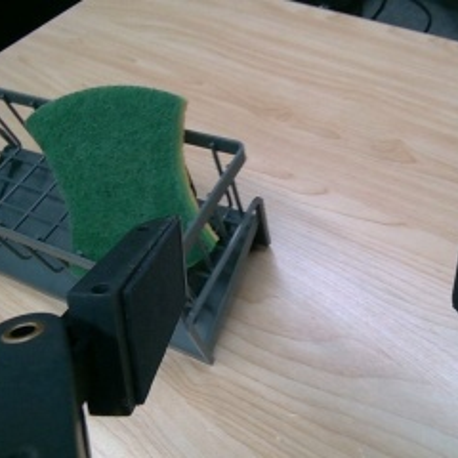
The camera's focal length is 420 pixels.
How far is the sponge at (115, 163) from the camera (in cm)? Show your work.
Actual size ≈ 6.5 cm
Edges: (60, 185), (181, 139)
Size in the image = sqrt((181 - 60)^2 + (185 - 139)^2) = 129 px
Depth = focal length * actual size / size in the image = 420 * 6.5 / 129 = 21.2 cm
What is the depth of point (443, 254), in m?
0.285
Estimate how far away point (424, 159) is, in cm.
33.6
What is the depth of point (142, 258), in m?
0.080
